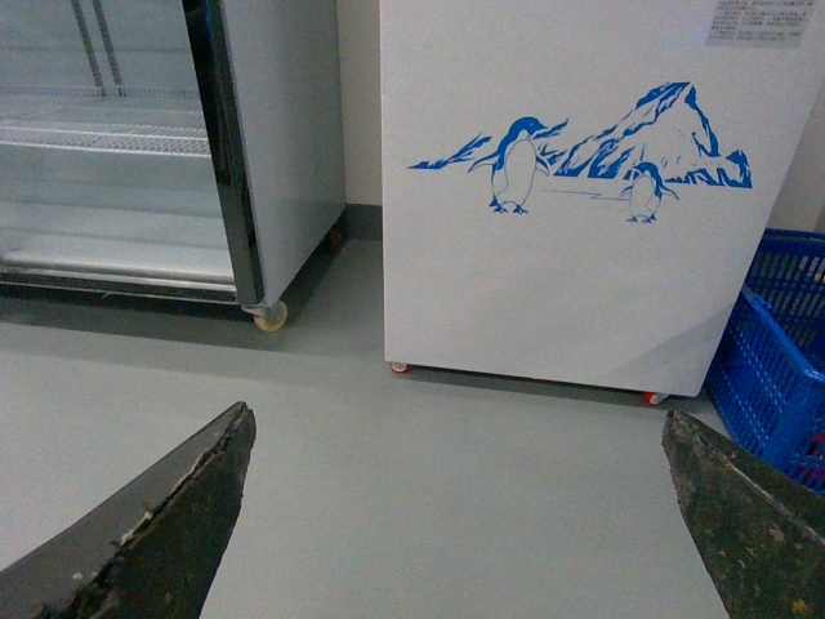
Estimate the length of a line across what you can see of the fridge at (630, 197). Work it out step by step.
Real size ≈ 49.1 cm
Opposite edges: (383, 197), (775, 197)
Apparent size = 775 - 383 = 392 px
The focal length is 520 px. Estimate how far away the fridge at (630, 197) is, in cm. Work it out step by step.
Depth = focal length * real size / apparent size = 520 * 49.1 / 392 = 65.1 cm
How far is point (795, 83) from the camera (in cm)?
56.3
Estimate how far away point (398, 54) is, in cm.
60.8
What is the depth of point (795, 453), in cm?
65.7
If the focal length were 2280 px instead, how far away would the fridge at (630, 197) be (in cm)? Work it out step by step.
Depth = focal length * real size / apparent size = 2280 * 49.1 / 392 = 285.6 cm
